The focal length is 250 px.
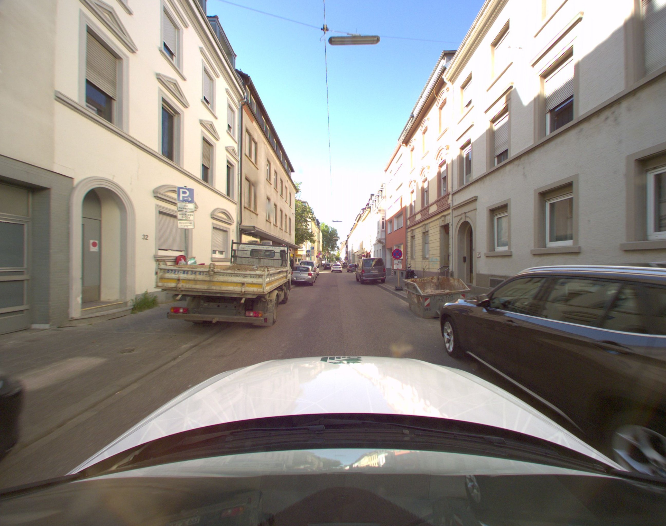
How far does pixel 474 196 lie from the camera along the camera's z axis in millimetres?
10488

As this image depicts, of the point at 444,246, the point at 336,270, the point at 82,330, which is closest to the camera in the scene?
the point at 82,330

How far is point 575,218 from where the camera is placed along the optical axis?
244 inches

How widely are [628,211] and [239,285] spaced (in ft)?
26.3

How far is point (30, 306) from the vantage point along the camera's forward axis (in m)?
5.13

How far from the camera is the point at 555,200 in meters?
7.02

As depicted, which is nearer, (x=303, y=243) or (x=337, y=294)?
(x=337, y=294)

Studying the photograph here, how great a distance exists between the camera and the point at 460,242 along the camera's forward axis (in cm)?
1216

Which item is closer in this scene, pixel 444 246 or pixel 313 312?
pixel 313 312

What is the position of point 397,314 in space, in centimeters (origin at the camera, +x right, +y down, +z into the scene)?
(183, 159, 758)

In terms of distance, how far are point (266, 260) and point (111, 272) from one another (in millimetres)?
4430

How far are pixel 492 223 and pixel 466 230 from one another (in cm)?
236

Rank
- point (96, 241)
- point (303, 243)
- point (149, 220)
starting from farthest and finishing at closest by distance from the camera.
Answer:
point (303, 243)
point (149, 220)
point (96, 241)

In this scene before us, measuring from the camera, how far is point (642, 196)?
5010mm

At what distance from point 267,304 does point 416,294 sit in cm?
438

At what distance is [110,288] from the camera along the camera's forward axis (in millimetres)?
7146

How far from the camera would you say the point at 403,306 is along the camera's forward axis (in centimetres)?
920

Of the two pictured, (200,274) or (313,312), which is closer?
(200,274)

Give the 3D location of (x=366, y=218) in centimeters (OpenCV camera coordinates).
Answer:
(553, -812, 4769)

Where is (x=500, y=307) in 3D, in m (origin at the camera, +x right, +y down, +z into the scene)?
(2.17, 0.60, 3.33)

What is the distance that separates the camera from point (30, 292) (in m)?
5.18

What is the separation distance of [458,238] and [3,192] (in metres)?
14.5

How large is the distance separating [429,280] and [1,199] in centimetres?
1120
